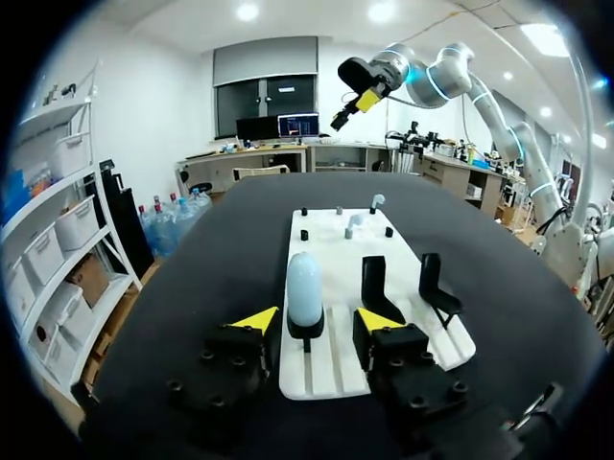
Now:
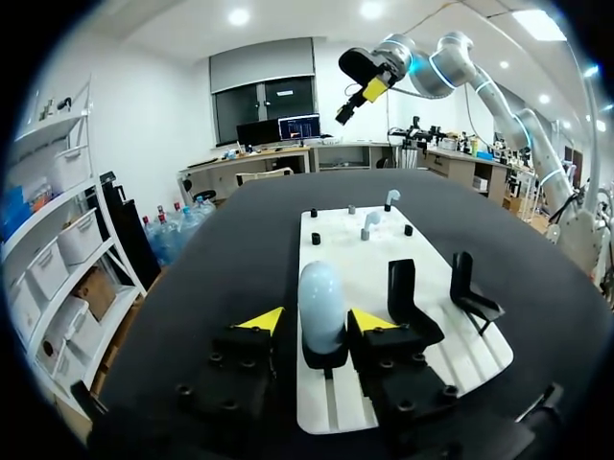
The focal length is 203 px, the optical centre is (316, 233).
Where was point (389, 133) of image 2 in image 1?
[387, 136]
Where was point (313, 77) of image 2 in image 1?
[315, 75]
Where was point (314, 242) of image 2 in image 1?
[302, 238]
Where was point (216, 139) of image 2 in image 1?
[215, 132]
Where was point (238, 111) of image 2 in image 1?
[239, 105]
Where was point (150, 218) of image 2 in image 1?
[146, 208]
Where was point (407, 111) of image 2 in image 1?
[406, 115]
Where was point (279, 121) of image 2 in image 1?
[279, 118]
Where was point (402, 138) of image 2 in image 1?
[399, 142]
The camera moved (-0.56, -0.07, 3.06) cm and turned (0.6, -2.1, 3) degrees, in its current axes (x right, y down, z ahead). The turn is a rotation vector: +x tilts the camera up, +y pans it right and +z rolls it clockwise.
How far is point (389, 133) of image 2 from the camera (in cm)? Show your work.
In image 1: (387, 136)
Lens distortion: too large to triangulate
Depth by eye ≈ 215.0 cm
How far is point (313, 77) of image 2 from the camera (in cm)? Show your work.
In image 1: (315, 75)
Lens distortion: too large to triangulate
Depth by eye ≈ 220.1 cm
